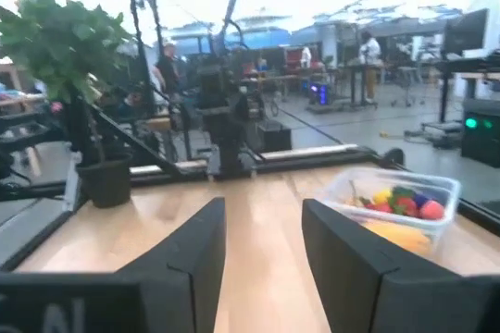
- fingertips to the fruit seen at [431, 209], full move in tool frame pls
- 267 mm right, then 155 mm down, then 282 mm forward.
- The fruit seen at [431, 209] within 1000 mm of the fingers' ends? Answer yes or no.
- Yes.
